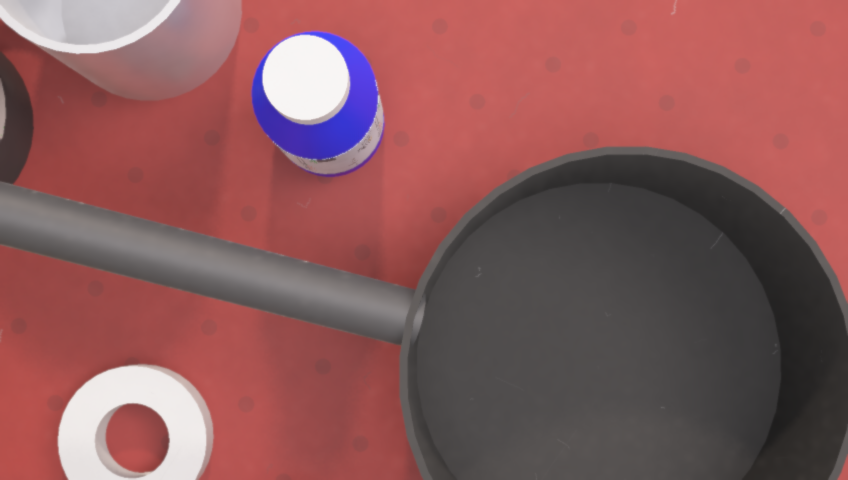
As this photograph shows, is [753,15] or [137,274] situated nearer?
[137,274]

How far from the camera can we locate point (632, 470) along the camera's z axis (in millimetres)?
583

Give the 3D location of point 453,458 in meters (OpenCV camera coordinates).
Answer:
(0.013, 0.095, 0.584)

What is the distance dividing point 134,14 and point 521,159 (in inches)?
7.19

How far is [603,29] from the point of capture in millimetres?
597

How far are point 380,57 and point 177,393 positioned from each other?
171 mm

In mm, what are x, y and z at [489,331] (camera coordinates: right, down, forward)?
(29, 40, 586)

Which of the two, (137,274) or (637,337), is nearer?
(137,274)

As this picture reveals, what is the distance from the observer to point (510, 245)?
0.588 m

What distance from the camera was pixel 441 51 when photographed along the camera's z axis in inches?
23.48

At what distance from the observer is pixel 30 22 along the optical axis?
527 mm

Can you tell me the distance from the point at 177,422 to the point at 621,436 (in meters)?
0.191

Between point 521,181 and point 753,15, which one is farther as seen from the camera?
point 753,15

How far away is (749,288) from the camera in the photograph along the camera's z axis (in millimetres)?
587

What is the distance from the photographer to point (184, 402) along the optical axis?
57.1 centimetres

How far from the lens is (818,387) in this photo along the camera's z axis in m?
0.533

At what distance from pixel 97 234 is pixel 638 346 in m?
0.241
